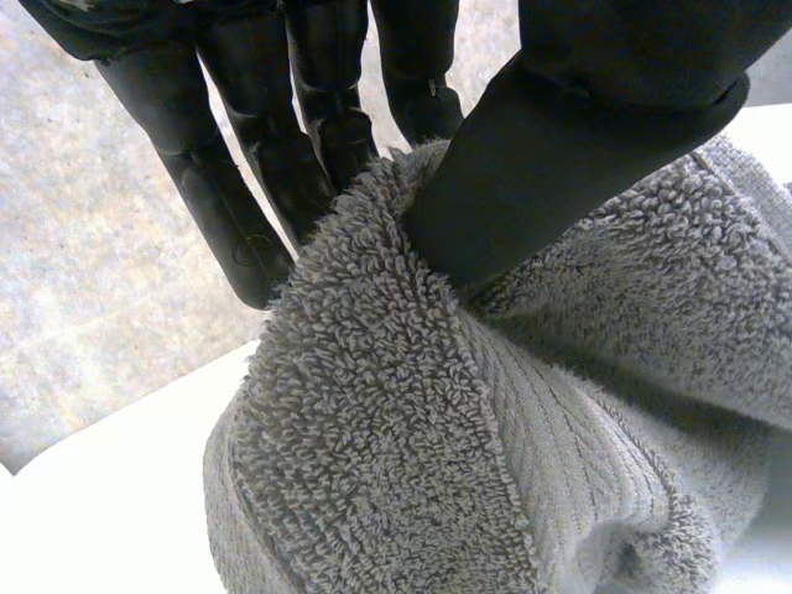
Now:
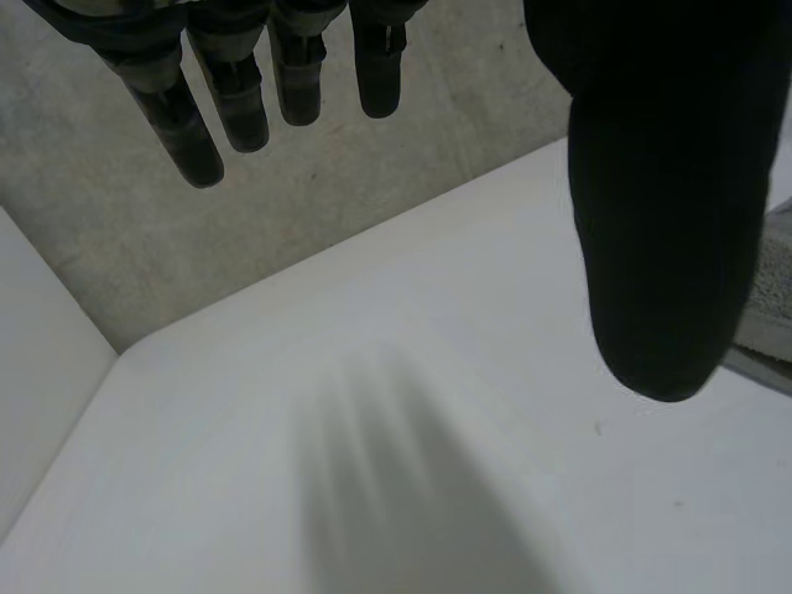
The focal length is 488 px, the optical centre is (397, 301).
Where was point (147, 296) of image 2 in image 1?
[50, 405]
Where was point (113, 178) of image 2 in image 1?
[9, 284]
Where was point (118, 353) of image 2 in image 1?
[13, 473]
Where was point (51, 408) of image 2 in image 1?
out of view
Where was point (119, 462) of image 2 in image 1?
out of view
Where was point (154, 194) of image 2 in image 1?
[58, 299]
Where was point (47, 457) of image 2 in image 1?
out of view
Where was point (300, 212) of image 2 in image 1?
[220, 308]
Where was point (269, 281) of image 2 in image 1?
[188, 381]
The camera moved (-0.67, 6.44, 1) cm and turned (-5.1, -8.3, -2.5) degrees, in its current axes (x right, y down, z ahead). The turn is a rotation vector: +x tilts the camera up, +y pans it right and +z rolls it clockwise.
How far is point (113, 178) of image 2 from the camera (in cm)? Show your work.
Same point in image 1: (9, 284)
Lens distortion: small
Without the rotation = (9, 284) rotated by (5.1, 8.3, 2.5) degrees = (112, 230)
Parallax in y = 230 - 178 = 52 px
Pixels from centre = 230 - 301 = -71 px
Depth = (focal length * move down - pixels from centre * move ahead) / parallax = (488 * 6.44 - (-71) * 1) / 52 = (3142.72 - (-71)) / 52 = 3213.72 / 52 = 61.8 cm
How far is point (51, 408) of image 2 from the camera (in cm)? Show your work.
Same point in image 1: out of view, so can't triangulate
Depth by eye: about 50.1 cm
